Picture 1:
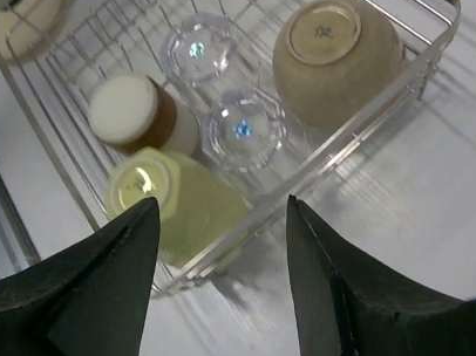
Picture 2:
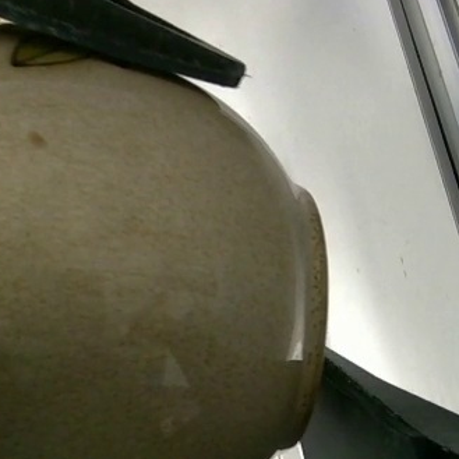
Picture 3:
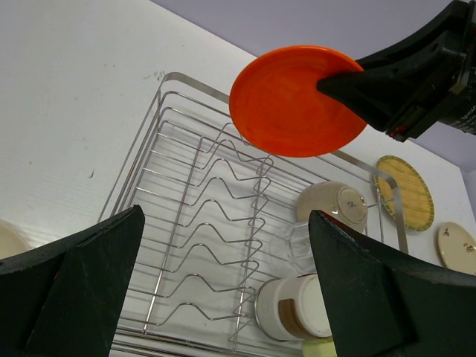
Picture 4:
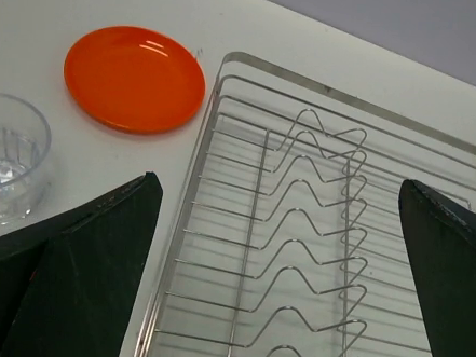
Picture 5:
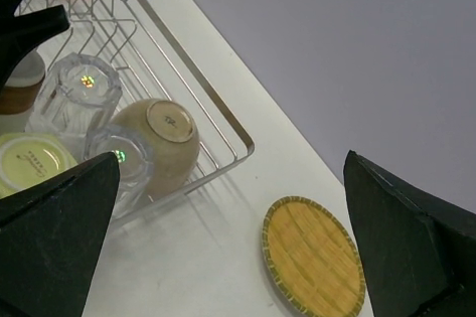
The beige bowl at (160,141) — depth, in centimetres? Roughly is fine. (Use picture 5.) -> Maybe 42 centimeters.
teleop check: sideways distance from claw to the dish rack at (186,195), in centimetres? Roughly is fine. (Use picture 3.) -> 7 centimeters left to line up with the dish rack at (186,195).
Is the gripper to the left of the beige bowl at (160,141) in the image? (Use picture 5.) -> No
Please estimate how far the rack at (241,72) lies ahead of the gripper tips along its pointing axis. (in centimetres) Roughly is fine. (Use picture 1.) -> 21 centimeters from the fingertips.
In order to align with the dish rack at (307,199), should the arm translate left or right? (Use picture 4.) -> Should be right.
